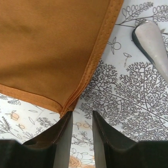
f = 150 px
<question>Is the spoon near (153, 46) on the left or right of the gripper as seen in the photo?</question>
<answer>Right.</answer>
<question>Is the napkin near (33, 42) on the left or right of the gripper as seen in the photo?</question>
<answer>Left.</answer>
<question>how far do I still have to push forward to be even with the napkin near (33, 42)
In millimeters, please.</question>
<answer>30 millimeters.</answer>
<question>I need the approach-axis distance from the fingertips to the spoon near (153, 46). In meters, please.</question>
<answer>0.016 meters.</answer>
